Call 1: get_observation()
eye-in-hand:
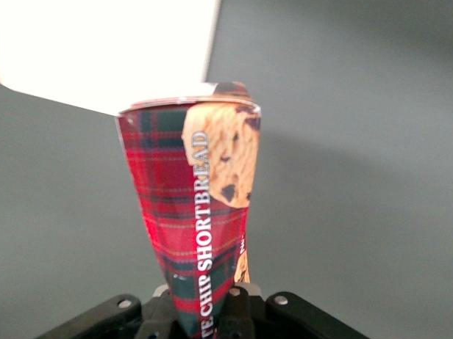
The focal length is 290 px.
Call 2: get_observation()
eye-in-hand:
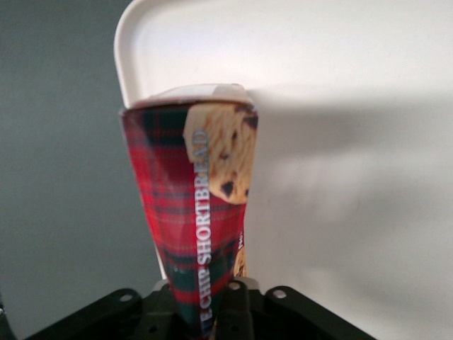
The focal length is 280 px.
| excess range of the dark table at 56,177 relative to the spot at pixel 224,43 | 6 cm |
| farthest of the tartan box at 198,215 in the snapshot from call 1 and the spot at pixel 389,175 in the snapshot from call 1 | the spot at pixel 389,175 in the snapshot from call 1 |
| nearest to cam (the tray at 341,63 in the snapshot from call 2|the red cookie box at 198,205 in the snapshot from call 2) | the red cookie box |
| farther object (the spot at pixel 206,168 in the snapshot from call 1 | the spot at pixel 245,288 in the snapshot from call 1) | the spot at pixel 245,288 in the snapshot from call 1 |
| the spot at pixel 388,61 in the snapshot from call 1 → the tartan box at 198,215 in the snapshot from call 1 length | 43 cm |
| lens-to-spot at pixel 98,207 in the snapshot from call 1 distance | 48 cm |
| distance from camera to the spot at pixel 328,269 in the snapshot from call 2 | 22 cm |
